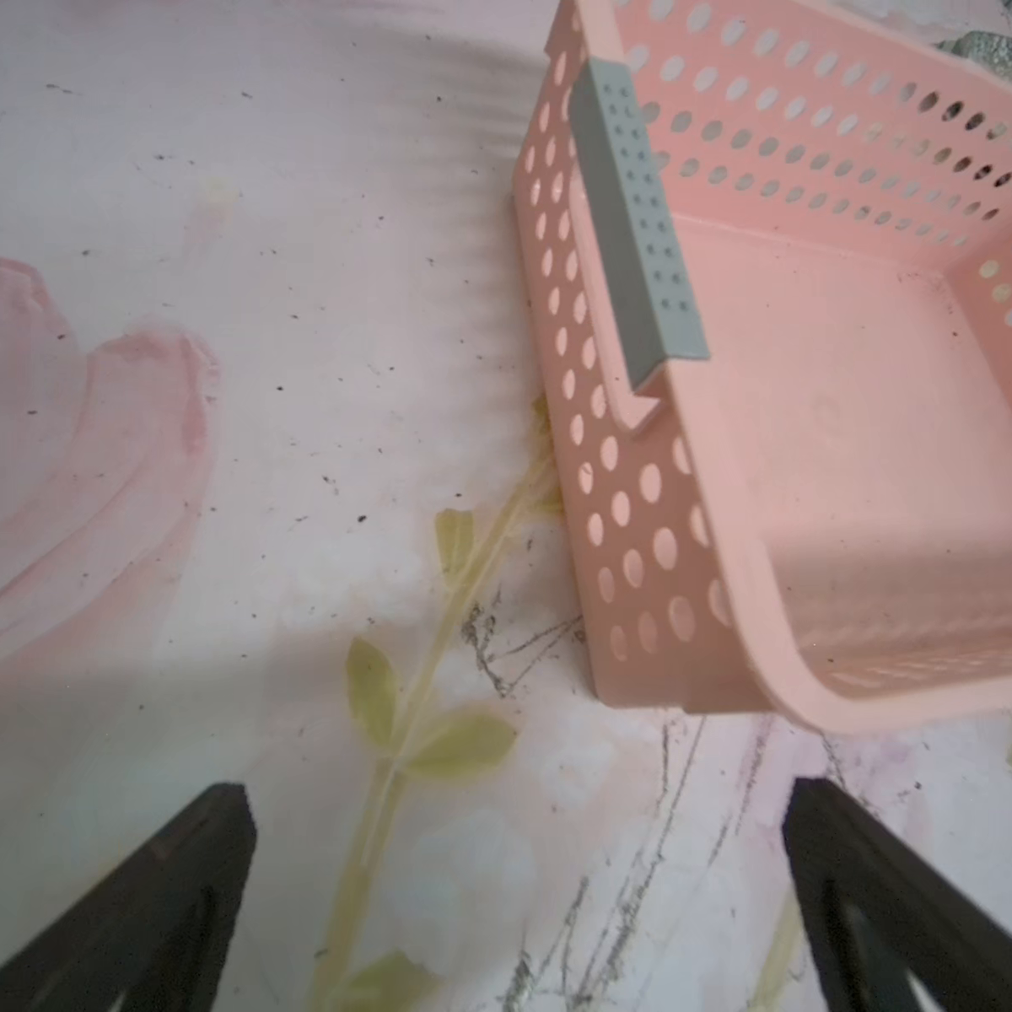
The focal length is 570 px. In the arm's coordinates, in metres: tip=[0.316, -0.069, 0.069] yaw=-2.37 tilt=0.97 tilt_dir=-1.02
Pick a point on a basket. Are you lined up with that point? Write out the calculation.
Basket: pixel (897, 518)
Where the gripper would land if it went straight down: (452, 809)
Offset right in the image ≈ 0.182 m
Offset up in the image ≈ 0.099 m
Image right, in the arm's axes = (cos(yaw), sin(yaw)) = (cos(-2.37), sin(-2.37)) = (-0.717, -0.697)
Image up, in the arm's axes = (-sin(yaw), cos(yaw)) = (0.697, -0.717)
Move = offset right · image right + offset up · image up = 0.182 · (-0.717, -0.697) + 0.099 · (0.697, -0.717) = (-0.061, -0.198) m
Target = tip + move = (0.316, -0.069) + (-0.061, -0.198) = (0.255, -0.267) m
Length of the move = √((-0.061)² + (-0.198)²) = 0.207 m
Lined up (within 0.02 m)? 0.207 ≥ 0.02, so no
